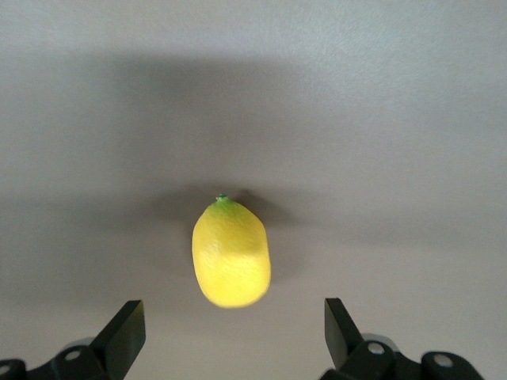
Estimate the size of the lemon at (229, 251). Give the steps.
Actual span ~ 8.8 cm
Edge pixels: (221, 194), (238, 307)
Span in the image = sqrt((238 - 221)**2 + (307 - 194)**2) = 114 px
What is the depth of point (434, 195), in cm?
25.1
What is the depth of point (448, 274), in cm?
27.9
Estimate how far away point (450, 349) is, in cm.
31.3
